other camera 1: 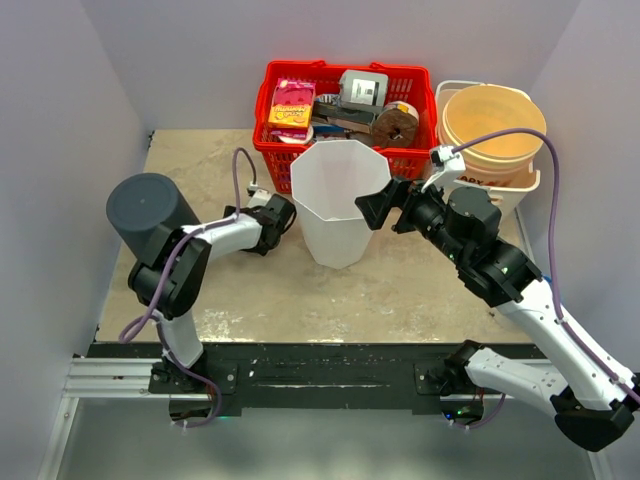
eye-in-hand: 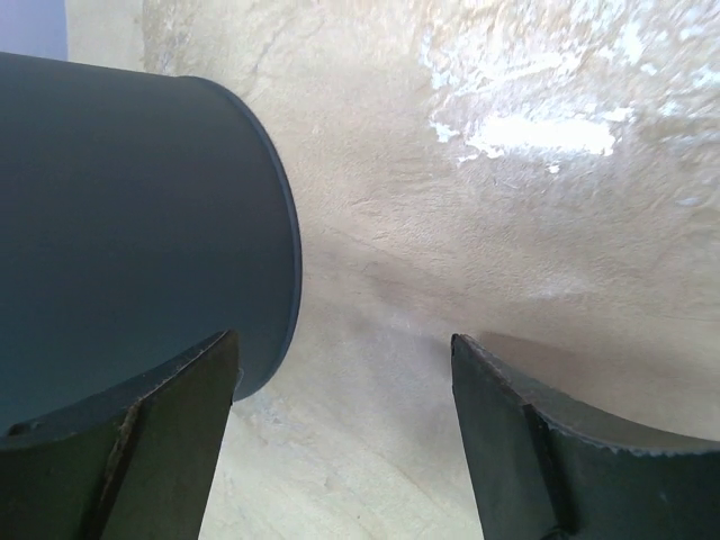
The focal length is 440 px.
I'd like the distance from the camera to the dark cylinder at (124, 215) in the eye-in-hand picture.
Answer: 15.0 cm.
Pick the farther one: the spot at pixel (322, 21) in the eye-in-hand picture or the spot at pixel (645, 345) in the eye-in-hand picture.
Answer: The spot at pixel (322, 21) in the eye-in-hand picture.
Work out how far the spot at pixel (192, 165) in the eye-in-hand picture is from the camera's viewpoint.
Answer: 17.5 cm.
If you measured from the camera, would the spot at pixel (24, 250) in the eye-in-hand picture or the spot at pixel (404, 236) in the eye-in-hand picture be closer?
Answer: The spot at pixel (24, 250) in the eye-in-hand picture.
